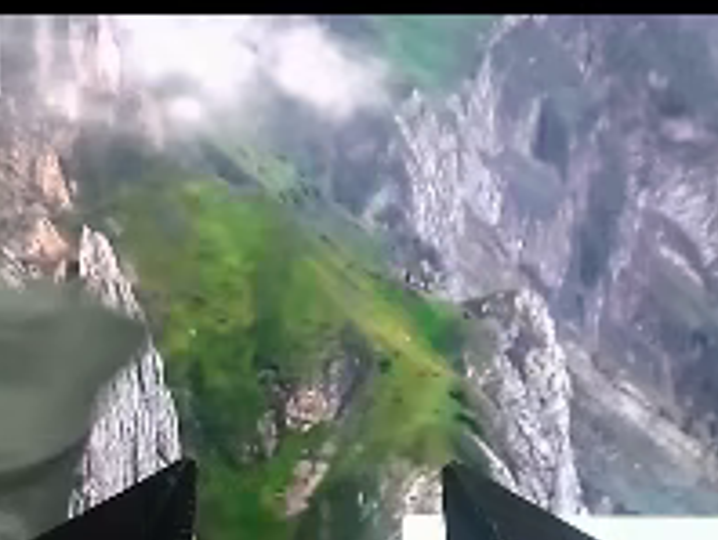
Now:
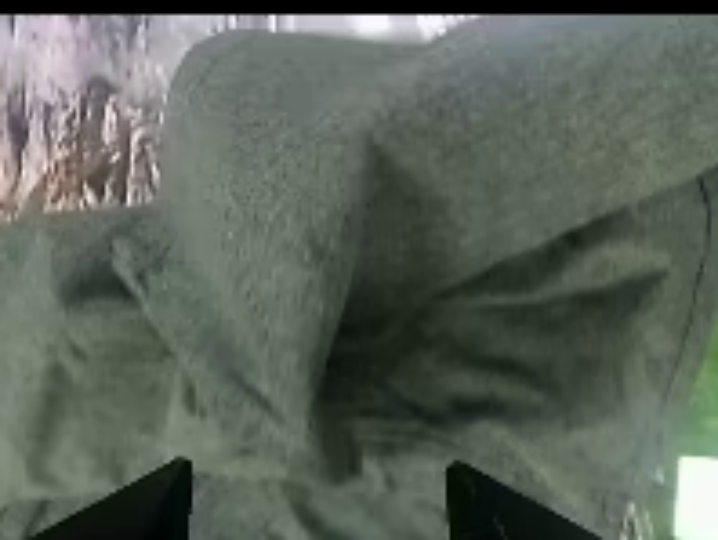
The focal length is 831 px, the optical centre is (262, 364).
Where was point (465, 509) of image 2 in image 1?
on the gripper
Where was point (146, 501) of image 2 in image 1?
on the gripper
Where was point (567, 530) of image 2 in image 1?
on the gripper
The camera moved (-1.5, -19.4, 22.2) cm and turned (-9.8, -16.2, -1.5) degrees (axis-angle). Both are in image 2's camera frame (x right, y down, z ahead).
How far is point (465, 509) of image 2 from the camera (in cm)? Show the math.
Same point in image 1: it moves with the camera, so can't triangulate
Depth ≈ 15.7 cm
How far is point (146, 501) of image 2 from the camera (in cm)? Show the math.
Same point in image 1: it moves with the camera, so can't triangulate
Depth ≈ 14.3 cm
